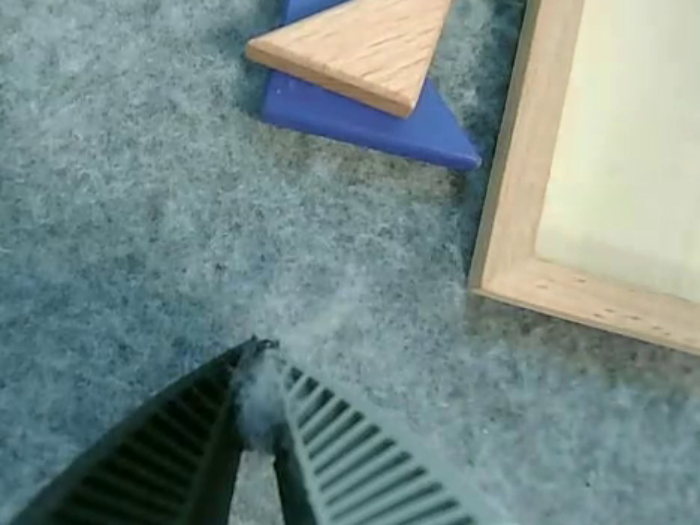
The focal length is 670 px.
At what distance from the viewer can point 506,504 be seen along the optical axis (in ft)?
0.467

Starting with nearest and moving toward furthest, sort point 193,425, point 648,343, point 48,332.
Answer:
1. point 193,425
2. point 48,332
3. point 648,343

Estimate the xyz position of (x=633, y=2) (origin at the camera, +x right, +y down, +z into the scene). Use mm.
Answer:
(65, -60, 160)

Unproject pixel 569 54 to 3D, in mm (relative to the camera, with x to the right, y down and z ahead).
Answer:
(47, -45, 149)

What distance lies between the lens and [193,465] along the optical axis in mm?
95

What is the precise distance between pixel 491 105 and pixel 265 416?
87 mm

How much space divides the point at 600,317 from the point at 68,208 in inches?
4.36

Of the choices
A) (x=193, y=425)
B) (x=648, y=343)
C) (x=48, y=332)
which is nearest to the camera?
(x=193, y=425)

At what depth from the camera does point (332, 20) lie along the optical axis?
13.1 centimetres

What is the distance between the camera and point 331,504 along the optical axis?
85 mm

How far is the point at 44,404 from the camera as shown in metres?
0.130

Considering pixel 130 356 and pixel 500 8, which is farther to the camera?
pixel 500 8

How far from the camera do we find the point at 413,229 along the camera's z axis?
0.481ft

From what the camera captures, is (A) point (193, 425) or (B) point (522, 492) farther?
(B) point (522, 492)

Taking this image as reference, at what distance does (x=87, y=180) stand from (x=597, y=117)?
0.112m

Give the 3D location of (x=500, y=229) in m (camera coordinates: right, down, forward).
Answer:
(0.030, -0.007, 0.140)

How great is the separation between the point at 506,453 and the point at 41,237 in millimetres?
105

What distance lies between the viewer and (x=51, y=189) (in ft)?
0.444

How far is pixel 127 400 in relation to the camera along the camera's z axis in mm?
133

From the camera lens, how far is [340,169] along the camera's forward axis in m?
0.146

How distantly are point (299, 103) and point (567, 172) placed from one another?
0.061m

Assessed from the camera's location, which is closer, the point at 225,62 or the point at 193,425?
the point at 193,425

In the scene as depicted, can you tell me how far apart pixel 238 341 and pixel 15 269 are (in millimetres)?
47
